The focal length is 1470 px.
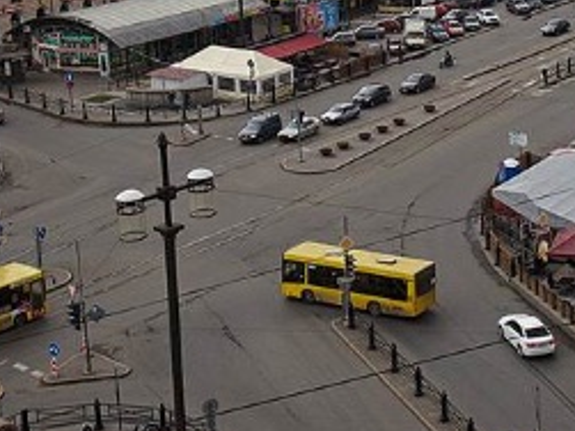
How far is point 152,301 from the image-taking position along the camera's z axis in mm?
47168

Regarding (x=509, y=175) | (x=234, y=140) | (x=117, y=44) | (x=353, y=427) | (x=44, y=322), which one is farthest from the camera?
(x=117, y=44)

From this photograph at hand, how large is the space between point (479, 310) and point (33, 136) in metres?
30.8

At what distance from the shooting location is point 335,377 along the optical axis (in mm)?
40437

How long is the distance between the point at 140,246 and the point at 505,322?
1556cm

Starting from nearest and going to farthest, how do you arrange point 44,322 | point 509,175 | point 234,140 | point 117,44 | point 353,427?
point 353,427 < point 44,322 < point 509,175 < point 234,140 < point 117,44

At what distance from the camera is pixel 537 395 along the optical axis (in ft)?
127

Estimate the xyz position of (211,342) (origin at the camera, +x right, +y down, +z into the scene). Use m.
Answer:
(-2.13, 3.65, 43.40)

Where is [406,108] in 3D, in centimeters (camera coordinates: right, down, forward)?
(575, -517, 7153)

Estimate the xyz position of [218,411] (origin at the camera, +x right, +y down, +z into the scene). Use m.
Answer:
(-1.71, 5.00, 38.61)

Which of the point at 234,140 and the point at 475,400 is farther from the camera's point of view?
the point at 234,140

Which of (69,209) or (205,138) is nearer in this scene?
(69,209)

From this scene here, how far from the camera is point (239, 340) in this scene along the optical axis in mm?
43514

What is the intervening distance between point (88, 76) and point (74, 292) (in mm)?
35323

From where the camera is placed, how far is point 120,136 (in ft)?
224

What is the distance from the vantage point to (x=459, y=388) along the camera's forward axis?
3934cm

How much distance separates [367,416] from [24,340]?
471 inches

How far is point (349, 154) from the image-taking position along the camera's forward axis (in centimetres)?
6318

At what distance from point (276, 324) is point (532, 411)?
31.9 ft

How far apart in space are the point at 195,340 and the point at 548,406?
11002 millimetres

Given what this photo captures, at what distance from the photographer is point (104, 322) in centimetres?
4566

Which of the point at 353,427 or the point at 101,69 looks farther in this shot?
the point at 101,69

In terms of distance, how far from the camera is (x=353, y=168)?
6130 centimetres
